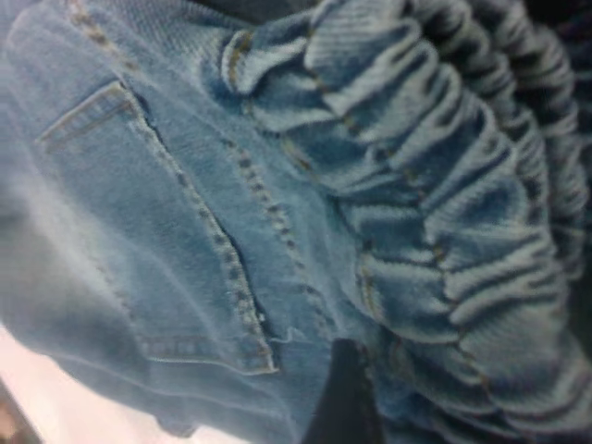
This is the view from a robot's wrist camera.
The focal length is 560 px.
- depth from camera for the point at <370, 405>
A: 170 mm
B: 93 mm
C: 28 mm
D: 51 mm
- B: 93 mm
- Depth reading at the point at <348, 404>?
A: 156 mm
B: 256 mm
C: 95 mm
- C: 95 mm
